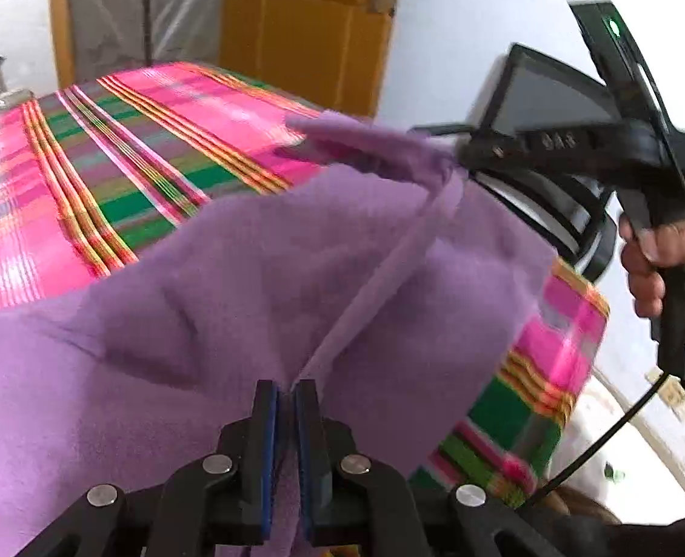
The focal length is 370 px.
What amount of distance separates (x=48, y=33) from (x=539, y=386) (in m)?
1.517

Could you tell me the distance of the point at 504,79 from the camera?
86.6 cm

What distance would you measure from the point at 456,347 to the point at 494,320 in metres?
0.037

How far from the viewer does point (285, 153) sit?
33.5 centimetres

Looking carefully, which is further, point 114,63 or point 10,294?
point 114,63

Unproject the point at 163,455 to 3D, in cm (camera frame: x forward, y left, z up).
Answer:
(10.9, 6.1, -6.2)

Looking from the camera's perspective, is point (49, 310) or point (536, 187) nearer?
point (49, 310)

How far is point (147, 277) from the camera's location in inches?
5.95

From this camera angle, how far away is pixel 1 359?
111mm

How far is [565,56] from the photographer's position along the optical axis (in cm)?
75.2

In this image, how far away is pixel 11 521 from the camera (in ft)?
0.234

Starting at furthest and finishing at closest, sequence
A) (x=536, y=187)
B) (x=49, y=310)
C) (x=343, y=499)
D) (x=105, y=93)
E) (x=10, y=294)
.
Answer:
(x=536, y=187), (x=105, y=93), (x=10, y=294), (x=49, y=310), (x=343, y=499)

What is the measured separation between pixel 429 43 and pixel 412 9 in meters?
0.133

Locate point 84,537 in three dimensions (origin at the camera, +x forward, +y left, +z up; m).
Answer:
(0.042, 0.044, -0.047)

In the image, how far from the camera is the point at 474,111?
1035mm

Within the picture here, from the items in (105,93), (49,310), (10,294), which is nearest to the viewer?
(49,310)

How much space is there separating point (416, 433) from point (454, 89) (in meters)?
1.158

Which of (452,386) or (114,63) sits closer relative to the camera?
(452,386)

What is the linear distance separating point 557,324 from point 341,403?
183 millimetres

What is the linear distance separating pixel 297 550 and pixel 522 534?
0.080 m

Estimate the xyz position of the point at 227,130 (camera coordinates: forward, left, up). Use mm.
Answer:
(358, 117, 158)

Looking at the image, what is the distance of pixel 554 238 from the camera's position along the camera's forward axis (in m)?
0.972

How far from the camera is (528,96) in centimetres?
84.3
